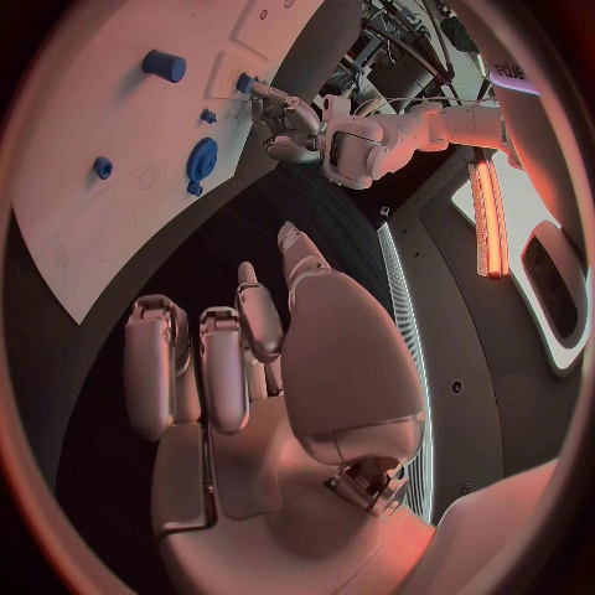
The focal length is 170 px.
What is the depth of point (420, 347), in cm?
146.8
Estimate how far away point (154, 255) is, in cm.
23.6
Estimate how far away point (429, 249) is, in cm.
177.0
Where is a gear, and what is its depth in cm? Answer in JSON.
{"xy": [201, 160], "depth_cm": 19.4}
